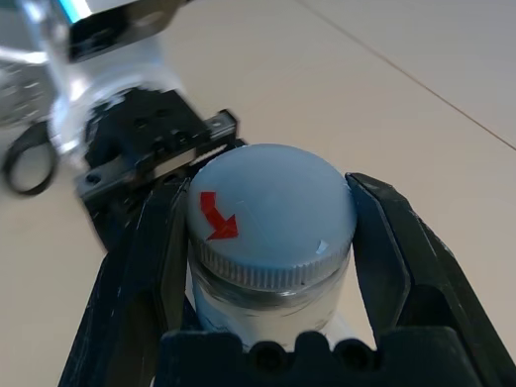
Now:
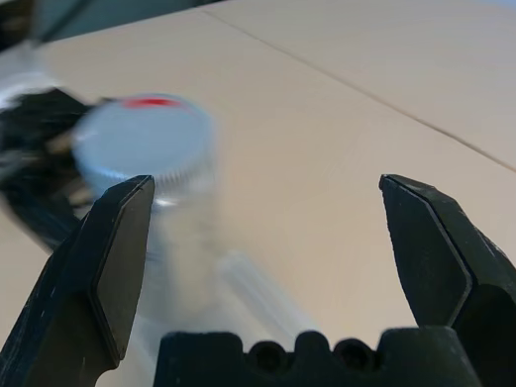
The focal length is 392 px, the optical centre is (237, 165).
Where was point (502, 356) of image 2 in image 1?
on the gripper
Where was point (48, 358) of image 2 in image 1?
on the gripper
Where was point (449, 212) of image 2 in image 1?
on the gripper
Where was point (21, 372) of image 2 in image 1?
on the gripper
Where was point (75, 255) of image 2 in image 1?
on the gripper
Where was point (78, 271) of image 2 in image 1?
on the gripper
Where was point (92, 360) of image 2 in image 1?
on the gripper
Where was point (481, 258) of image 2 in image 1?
on the gripper
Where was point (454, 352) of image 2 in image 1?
on the gripper
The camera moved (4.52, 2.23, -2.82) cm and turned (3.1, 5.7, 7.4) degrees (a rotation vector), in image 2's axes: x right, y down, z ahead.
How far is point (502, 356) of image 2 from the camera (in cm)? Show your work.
In image 1: it moves with the camera, so can't triangulate
Depth ≈ 7.3 cm
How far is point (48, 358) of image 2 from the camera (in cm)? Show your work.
In image 1: it moves with the camera, so can't triangulate
Depth ≈ 6.3 cm
